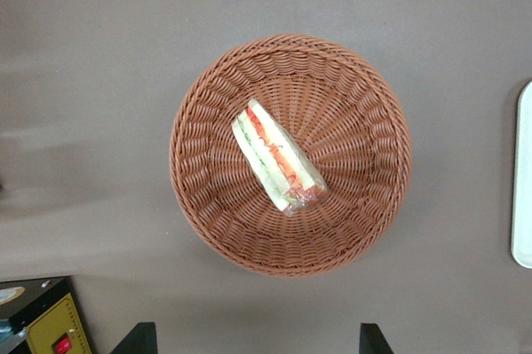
Input: how far is the hand from the basket at pixel x=351, y=151 at the finger tips
Output: I'd put it at 32.8 centimetres.
